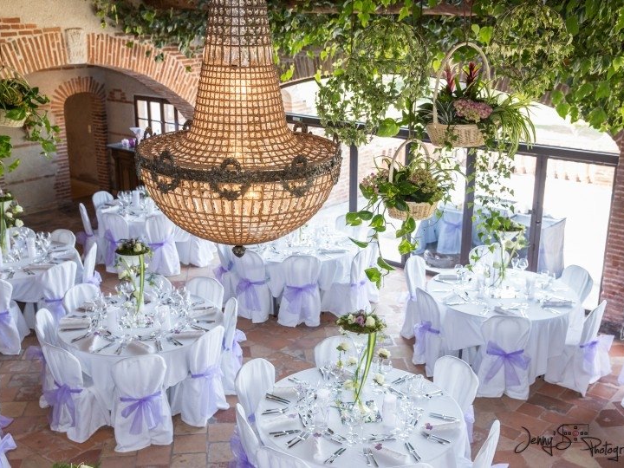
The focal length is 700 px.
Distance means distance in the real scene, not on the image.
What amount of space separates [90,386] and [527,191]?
5.86 metres

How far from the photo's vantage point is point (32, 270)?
308 inches

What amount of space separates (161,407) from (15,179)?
7.82 metres

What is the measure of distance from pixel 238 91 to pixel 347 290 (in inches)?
254

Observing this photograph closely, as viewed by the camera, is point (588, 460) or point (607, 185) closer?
point (588, 460)

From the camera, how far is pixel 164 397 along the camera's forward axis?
599cm

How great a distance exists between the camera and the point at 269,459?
14.6ft

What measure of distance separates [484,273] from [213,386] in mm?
3108

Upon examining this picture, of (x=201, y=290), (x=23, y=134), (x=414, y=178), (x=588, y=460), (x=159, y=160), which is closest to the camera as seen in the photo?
(x=159, y=160)

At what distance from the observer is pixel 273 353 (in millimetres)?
7681

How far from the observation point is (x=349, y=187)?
10801 millimetres

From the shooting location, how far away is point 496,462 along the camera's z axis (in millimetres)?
5847

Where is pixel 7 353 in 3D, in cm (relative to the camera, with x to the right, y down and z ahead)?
(-331, 129, 760)

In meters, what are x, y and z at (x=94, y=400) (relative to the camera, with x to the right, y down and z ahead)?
(-1.87, 1.44, 6.03)

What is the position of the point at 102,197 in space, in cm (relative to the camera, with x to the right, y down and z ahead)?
(-314, -55, 1051)

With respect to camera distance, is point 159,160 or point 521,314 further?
point 521,314

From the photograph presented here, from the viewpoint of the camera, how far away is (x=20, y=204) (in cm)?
1249

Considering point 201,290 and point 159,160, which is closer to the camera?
point 159,160

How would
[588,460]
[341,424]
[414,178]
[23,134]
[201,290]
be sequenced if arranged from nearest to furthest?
[414,178], [341,424], [588,460], [201,290], [23,134]

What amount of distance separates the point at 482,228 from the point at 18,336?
5670 millimetres

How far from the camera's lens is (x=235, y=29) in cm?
209

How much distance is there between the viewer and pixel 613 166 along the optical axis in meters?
8.10

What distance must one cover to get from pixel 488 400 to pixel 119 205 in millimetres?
6014
